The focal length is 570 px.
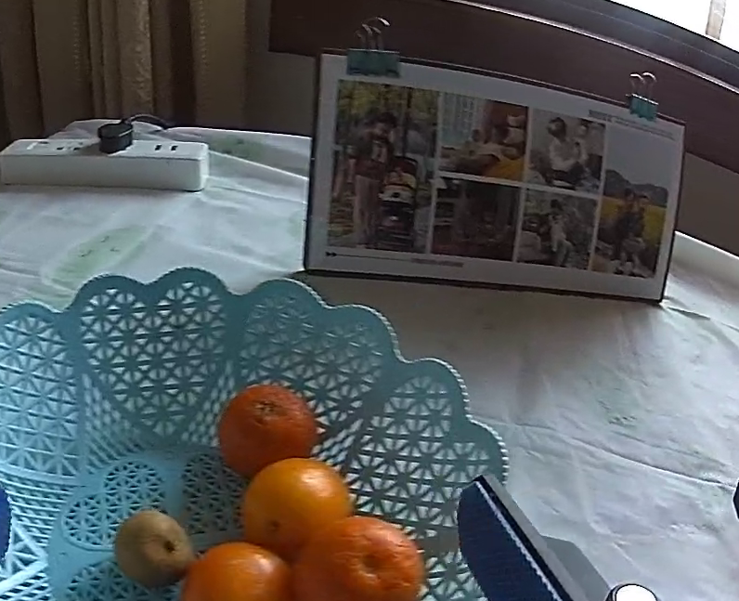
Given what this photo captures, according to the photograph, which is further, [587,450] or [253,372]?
[587,450]

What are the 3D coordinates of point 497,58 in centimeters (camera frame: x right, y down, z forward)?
(19.0, -32.9, 72.9)

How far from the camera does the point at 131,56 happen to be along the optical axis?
63.4 cm

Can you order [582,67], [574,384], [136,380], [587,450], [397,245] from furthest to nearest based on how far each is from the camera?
[582,67] > [397,245] > [574,384] > [587,450] > [136,380]

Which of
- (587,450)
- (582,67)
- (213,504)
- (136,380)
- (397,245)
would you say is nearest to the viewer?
(213,504)

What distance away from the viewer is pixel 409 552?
0.160 m

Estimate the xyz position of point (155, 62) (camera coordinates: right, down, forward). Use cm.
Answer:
(-26.6, -31.9, 66.7)

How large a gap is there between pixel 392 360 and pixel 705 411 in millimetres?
235

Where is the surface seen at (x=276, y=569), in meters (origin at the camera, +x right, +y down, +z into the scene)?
(-0.025, 0.081, 0.157)

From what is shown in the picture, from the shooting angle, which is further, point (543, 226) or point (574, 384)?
point (543, 226)

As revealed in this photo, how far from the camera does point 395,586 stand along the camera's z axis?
151 millimetres

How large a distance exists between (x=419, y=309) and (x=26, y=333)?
0.228m

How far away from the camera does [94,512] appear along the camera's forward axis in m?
0.190

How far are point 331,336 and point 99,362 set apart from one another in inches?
4.02

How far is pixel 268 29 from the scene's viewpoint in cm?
76.9

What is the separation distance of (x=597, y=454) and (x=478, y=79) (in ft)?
0.777

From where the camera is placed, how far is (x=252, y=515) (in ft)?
0.570

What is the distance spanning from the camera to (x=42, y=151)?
0.418 metres

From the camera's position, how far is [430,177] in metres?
0.364

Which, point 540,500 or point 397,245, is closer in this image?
point 540,500

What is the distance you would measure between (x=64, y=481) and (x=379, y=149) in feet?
0.865

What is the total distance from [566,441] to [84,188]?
0.404m

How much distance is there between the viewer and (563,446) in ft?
0.901
